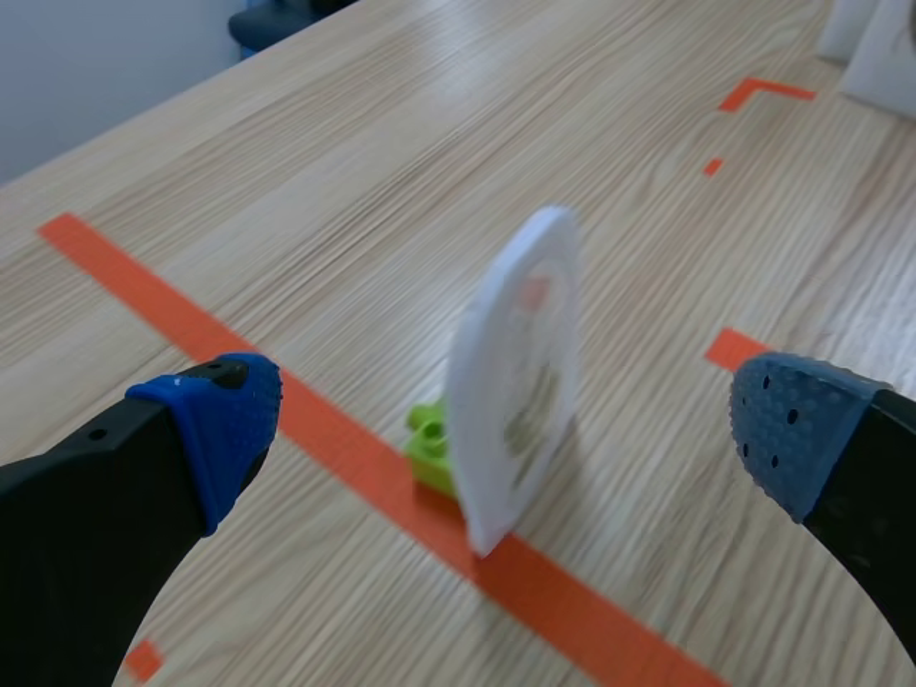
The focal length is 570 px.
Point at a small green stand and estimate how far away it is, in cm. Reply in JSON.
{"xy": [431, 448], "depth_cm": 17.4}
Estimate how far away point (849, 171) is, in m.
0.269
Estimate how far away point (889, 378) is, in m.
0.195
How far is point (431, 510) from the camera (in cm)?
18.0
